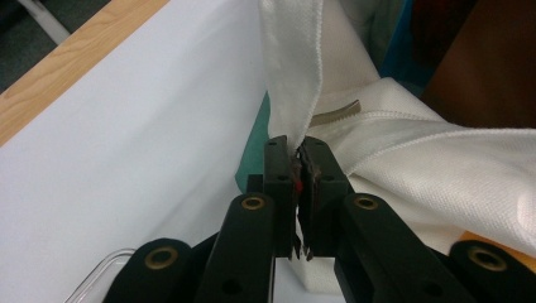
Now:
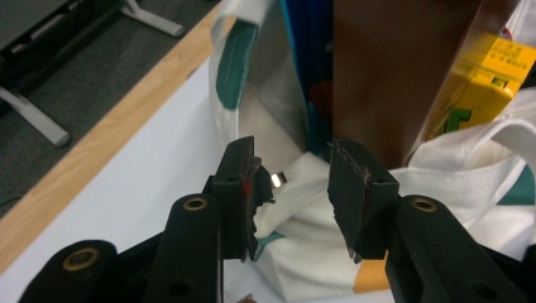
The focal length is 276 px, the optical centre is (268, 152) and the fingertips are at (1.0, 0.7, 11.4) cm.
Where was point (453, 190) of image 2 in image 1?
out of view
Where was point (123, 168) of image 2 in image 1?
[110, 77]
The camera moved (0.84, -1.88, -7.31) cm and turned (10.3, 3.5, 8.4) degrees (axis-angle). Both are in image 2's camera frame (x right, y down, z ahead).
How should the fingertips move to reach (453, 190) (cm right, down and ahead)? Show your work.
Match in image 1: out of view, so can't triangulate
Depth ≈ 14.0 cm
Right of the camera = (x − centre x) × depth / focal length = (453 − 268) × 14.0 / 276 = 9.4 cm
Down from the camera = (y − centre y) × depth / focal length = (190 − 152) × 14.0 / 276 = 1.9 cm
Offset = (right, down, depth) − fingertips = (9.4, 1.9, 14.0) − (1.0, 0.7, 11.4) = (8.4, 1.2, 2.6) cm
Is that point where the fingertips would close? no
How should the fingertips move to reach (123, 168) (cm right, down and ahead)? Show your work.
Match in image 1: (110, 77)
Lens distortion: small
Corrected for the turn = (110, 77) rotated by (-10.3, -3.5, -8.4) degrees = (85, 151)
Disparity in x = 85 − 123 = -38 px
Pixels from centre = 85 − 268 = -183 px
Depth = (focal length × move right − pixels from centre × move ahead) / disparity = (276 × 0.84 − (-183) × (-7.31)) / (-38) = (231.84 − 1337.73) / (-38) = -1105.89 / (-38) = 29.1 cm
Right of the camera ≈ -15.4 cm
Down from the camera ≈ 1.8 cm
Offset = (right, down, depth) − fingertips = (-15.4, 1.8, 29.1) − (1.0, 0.7, 11.4) = (-16.4, 1.1, 17.7) cm
Is that point where the fingertips would close? no
